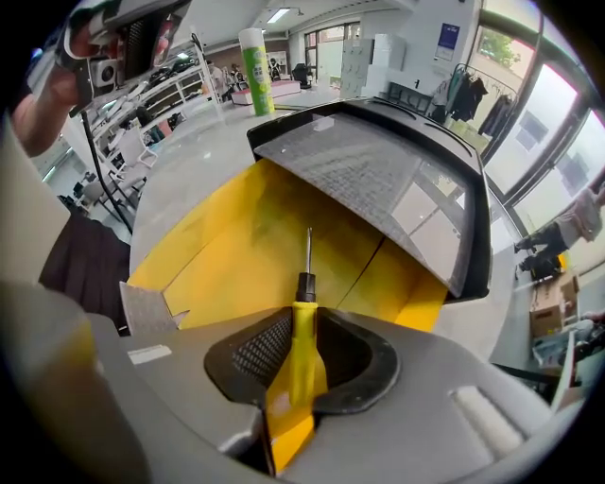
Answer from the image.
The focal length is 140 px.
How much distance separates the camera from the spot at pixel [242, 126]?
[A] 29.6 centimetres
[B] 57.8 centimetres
[A]
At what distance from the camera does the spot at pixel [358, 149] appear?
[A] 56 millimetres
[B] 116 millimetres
[B]
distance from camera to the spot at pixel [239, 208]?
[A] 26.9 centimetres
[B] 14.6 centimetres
[B]
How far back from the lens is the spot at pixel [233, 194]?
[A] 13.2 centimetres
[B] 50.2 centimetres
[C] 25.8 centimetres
[A]
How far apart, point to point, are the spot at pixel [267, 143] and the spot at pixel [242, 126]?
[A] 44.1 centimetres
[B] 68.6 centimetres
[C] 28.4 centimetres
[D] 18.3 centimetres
[C]
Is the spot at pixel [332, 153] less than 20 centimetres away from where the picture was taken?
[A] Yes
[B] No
[A]
